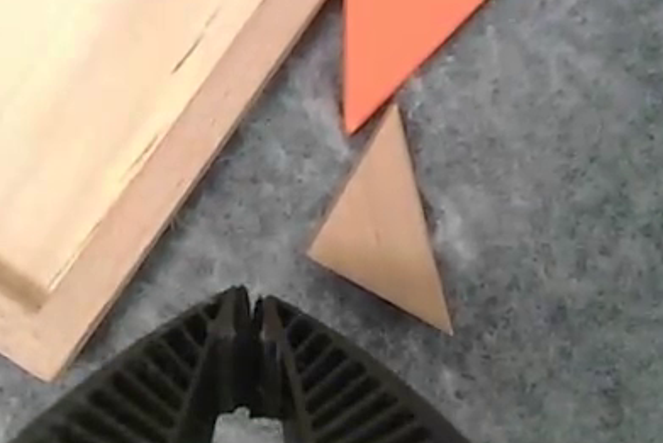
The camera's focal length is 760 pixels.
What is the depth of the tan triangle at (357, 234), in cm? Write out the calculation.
Actual size ≈ 2.4 cm
Endpoints: (309, 246), (424, 218)
Size in the image = √((424 - 309)² + (246 - 218)²) = 118 px
Depth = focal length · actual size / size in the image = 760 · 2.4 / 118 = 15.5 cm
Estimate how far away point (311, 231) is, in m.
0.16
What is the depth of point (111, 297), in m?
0.14
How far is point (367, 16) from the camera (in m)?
0.15
